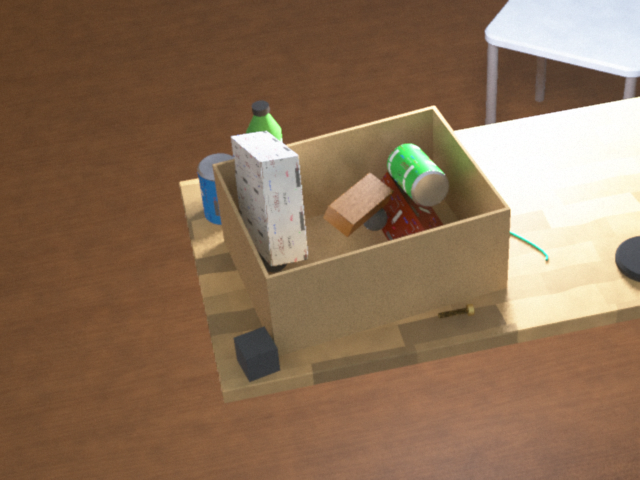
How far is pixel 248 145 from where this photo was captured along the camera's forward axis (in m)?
2.01

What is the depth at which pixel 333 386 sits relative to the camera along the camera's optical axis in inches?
118.98

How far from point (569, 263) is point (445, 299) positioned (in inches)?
9.09

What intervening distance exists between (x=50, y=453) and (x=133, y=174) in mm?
1040

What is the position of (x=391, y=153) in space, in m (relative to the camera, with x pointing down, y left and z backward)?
(-0.146, -0.121, -2.114)

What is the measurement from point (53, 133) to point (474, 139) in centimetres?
189.1

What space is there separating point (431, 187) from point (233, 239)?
33.8cm

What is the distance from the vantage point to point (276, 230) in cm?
193.9

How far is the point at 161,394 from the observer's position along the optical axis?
9.970ft

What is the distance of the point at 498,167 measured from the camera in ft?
7.51

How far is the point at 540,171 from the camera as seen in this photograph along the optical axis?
7.458 ft

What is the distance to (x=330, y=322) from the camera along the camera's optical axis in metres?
1.96

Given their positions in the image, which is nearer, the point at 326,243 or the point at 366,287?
the point at 366,287

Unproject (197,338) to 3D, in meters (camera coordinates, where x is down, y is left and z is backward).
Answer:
(0.250, 0.311, -3.173)

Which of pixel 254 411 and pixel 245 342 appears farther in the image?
pixel 254 411

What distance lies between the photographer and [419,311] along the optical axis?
6.620ft

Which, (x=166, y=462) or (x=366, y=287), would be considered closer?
(x=366, y=287)
